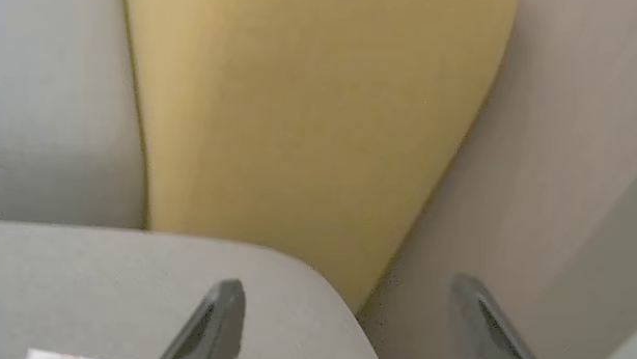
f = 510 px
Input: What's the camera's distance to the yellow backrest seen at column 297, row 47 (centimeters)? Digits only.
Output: 46.7
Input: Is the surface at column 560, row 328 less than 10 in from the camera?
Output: no
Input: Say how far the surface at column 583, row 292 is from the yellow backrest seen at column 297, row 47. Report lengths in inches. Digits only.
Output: 14.9
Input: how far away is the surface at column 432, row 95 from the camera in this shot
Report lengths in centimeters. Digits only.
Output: 53.0
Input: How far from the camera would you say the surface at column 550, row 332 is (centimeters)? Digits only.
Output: 54.6
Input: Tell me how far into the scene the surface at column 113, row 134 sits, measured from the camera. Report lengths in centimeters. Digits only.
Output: 60.5
